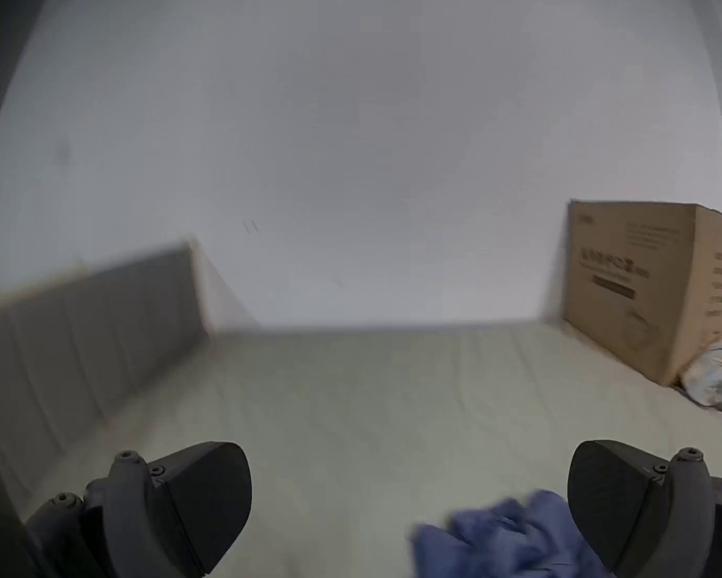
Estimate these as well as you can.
What's the distance from my viewpoint to point 215,286? Roughly is fine. Answer in a sentence.
The camera depth at point 215,286 is 116 cm.

What's the distance from my viewpoint to point 250,186? Roughly is fine. Answer in a sentence.
The camera depth at point 250,186 is 105 cm.

What's the distance from my viewpoint to point 594,84? Roughly is fine. Answer in a sentence.
The camera depth at point 594,84 is 79 cm.

What's the distance from my viewpoint to point 327,448? Roughly is fine. Answer in a sentence.
The camera depth at point 327,448 is 52 cm.

What's the distance from my viewpoint to point 372,429? Roughly is fine. Answer in a sentence.
The camera depth at point 372,429 is 56 cm.

What's the distance from my viewpoint to point 213,275? Roughly is fine. Answer in a sentence.
The camera depth at point 213,275 is 115 cm.

How far into the scene is point 524,488, counting from the camera? Roughly is fine. Answer in a sentence.
Point 524,488 lies at roughly 35 cm from the camera.

Point 594,84 and point 524,488: distance? Roughly is fine. Answer in a sentence.
The real-world distance between point 594,84 and point 524,488 is approximately 150 cm.

